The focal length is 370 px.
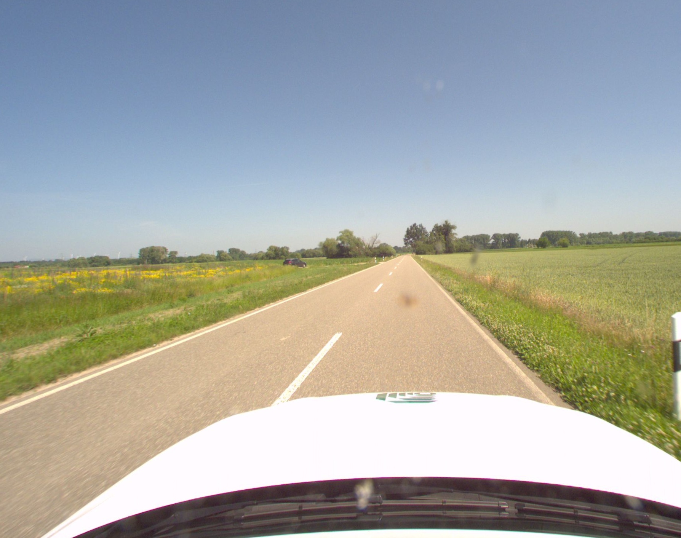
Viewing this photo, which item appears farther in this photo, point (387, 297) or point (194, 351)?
point (387, 297)

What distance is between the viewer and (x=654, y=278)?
633 inches

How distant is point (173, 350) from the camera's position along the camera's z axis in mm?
6822

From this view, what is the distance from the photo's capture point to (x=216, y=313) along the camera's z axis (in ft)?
33.0

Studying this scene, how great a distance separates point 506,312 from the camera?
277 inches

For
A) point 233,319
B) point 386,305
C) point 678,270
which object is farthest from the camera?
point 678,270

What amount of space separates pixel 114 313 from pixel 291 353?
12.4 metres

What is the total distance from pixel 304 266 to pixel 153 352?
59253 millimetres

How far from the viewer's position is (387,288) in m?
16.4

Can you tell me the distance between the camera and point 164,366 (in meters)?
5.85

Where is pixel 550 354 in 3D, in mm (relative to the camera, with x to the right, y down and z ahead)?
(2774, 1127, 4549)

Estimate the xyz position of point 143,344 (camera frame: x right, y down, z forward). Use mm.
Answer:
(-3312, 1271, 7102)

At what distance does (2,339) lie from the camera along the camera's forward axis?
11.5 meters

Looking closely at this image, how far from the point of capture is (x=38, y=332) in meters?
12.5

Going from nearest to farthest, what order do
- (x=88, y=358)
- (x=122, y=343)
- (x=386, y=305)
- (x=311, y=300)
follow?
(x=88, y=358), (x=122, y=343), (x=386, y=305), (x=311, y=300)

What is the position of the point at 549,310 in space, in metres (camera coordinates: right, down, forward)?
(4.85, 0.97, 7.94)

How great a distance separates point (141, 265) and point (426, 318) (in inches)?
2101

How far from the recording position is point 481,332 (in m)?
6.77

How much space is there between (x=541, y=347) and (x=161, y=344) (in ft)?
21.4

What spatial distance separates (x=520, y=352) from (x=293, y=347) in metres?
3.63

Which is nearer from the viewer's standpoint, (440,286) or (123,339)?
(123,339)

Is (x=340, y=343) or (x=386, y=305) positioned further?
(x=386, y=305)

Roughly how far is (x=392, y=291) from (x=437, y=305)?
4440mm
